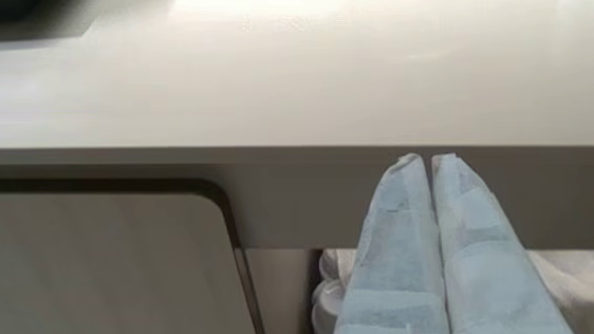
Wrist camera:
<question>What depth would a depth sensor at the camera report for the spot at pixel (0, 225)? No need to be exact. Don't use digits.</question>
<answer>fifty-two centimetres</answer>
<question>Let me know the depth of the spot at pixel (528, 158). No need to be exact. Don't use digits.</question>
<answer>forty-two centimetres</answer>
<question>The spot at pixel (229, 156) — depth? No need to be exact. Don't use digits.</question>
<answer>forty-five centimetres</answer>
